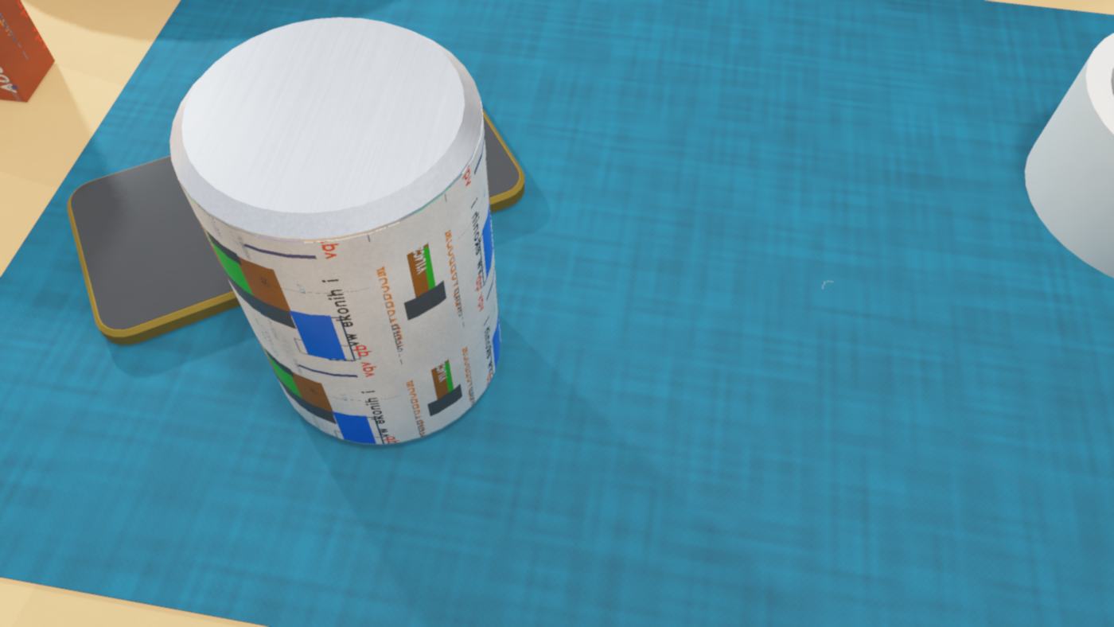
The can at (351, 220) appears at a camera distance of 19 cm.
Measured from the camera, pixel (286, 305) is 22 cm away.
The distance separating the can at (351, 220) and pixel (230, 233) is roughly 3 cm.
